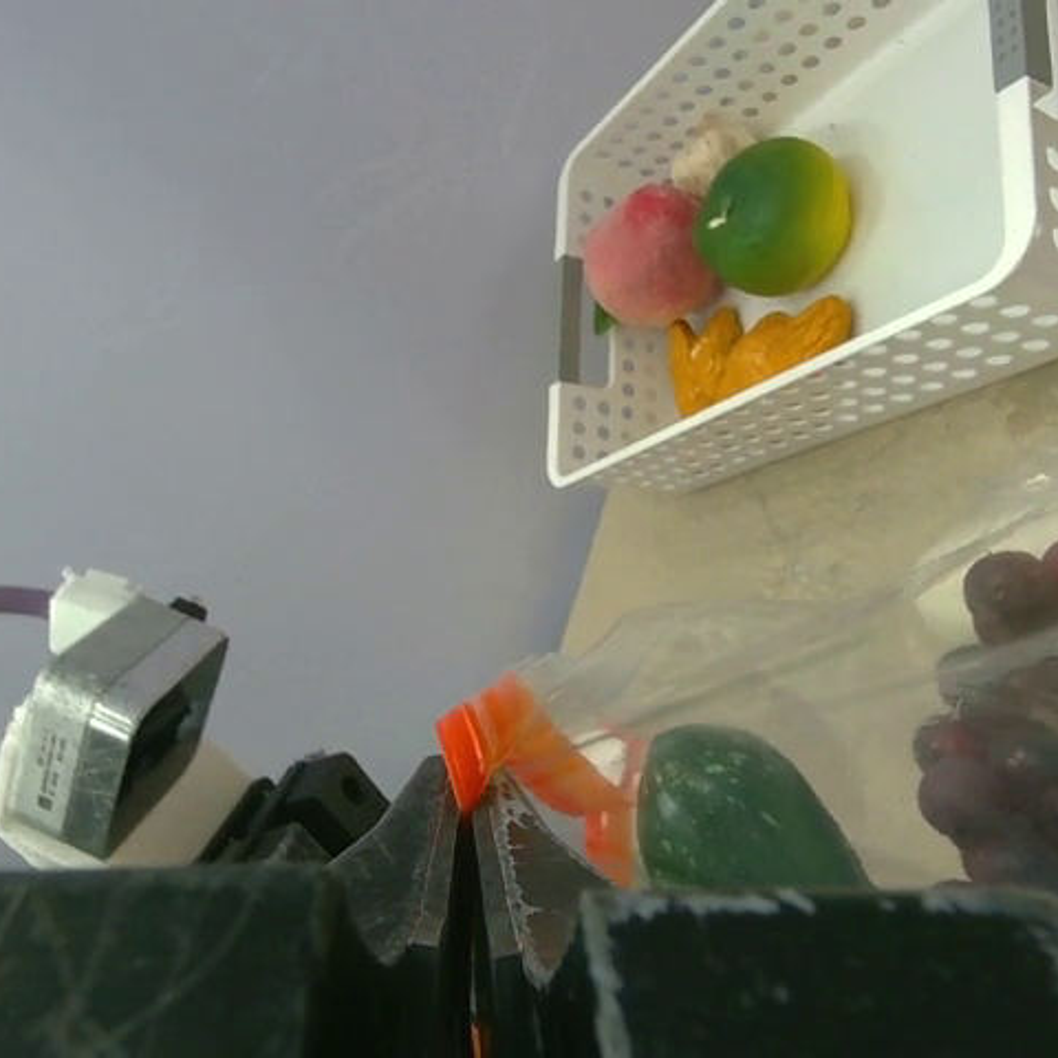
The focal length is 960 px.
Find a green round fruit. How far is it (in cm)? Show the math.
Location: (776, 203)
Edge pixels: (713, 185), (843, 250)
Apparent span = sqrt((843 - 713)**2 + (250 - 185)**2) = 145 px
Actual span ~ 7.0 cm
Depth = focal length * actual span / apparent span = 960 * 7.0 / 145 = 46.3 cm
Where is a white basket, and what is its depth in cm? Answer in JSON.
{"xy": [959, 93], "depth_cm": 41.2}
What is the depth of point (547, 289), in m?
0.612
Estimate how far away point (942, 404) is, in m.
0.403
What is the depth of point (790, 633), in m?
0.438
